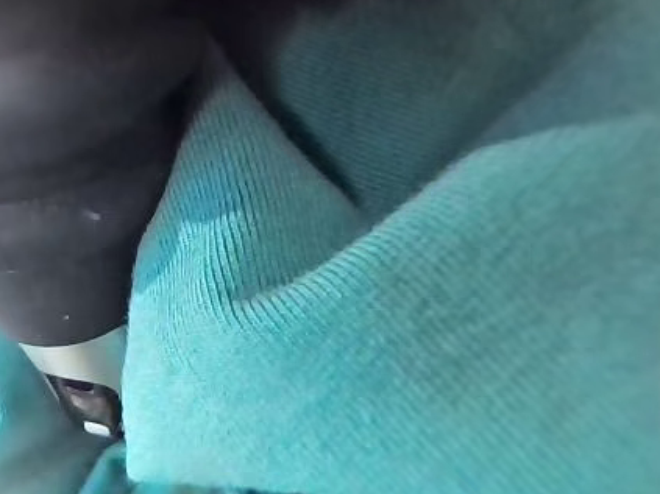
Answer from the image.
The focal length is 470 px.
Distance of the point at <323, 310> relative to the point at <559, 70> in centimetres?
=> 4
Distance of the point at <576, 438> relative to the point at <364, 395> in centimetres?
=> 2
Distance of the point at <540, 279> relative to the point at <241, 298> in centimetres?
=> 3
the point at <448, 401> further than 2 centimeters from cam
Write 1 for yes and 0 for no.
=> 1
